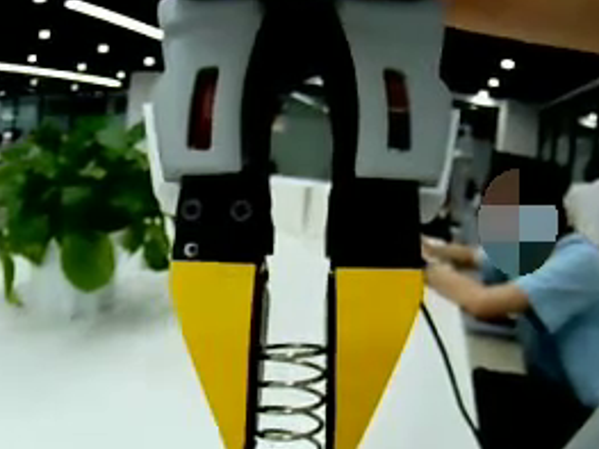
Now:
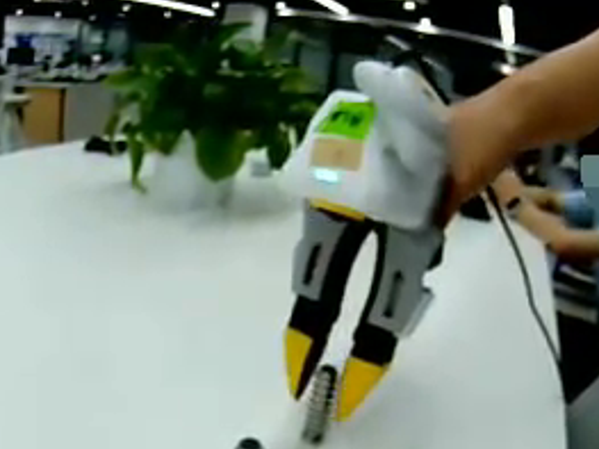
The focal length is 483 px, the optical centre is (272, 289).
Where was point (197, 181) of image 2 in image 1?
[69, 292]
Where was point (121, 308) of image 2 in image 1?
out of view
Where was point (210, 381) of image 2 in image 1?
out of view
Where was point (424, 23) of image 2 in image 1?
hidden
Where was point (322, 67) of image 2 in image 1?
hidden
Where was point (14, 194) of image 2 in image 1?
out of view
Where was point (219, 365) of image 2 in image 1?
out of view
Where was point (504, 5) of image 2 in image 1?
hidden
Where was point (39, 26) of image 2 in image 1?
out of view
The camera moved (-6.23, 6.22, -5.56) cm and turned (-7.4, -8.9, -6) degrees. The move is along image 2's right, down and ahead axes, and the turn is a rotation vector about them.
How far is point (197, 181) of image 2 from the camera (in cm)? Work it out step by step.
Same point in image 1: (69, 292)
Lens distortion: too large to triangulate
Depth ≈ 74.4 cm
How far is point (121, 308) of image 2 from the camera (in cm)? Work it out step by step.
Same point in image 1: out of view, so can't triangulate
Depth ≈ 45.0 cm
